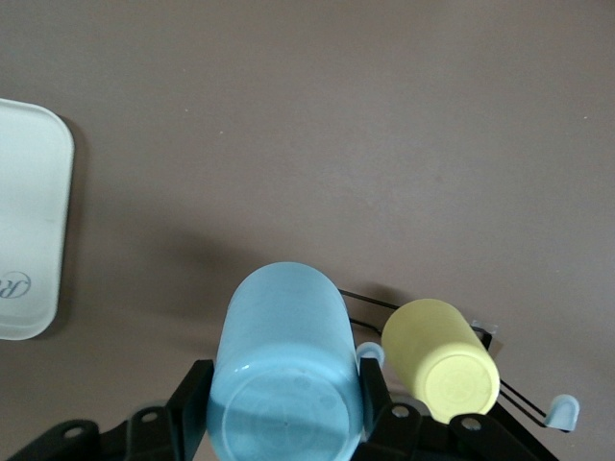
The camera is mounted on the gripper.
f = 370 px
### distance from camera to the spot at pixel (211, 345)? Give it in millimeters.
~385mm

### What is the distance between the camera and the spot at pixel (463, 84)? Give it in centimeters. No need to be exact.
~38cm

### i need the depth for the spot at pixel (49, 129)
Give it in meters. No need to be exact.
~0.34m

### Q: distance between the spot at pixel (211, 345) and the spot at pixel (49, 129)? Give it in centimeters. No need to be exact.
~26cm

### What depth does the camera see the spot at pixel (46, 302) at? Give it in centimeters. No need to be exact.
~36cm

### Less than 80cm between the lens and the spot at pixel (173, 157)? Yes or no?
Yes

